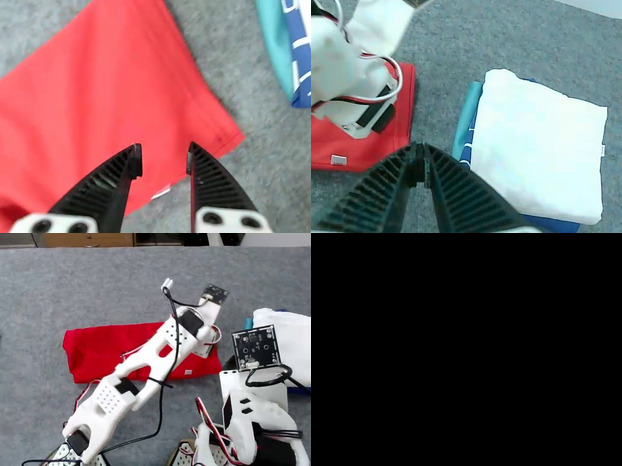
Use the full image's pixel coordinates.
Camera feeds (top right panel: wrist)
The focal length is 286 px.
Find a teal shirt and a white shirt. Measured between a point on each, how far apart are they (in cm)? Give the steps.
Teal shirt: pixel (464, 121), depth ≈ 37.0 cm
White shirt: pixel (539, 150), depth ≈ 34.3 cm
Difference across the image ≈ 9.3 cm
Depth difference = 37.0 − 34.3 = 2.7 cm
Total distance = √(difference across the image² + depth difference²) = √(9.3² + 2.7²) = 9.7 cm
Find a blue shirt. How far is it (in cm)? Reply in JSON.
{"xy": [552, 225], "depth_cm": 31.7}
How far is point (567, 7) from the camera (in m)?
0.569
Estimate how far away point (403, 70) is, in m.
0.382
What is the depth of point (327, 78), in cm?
14.3
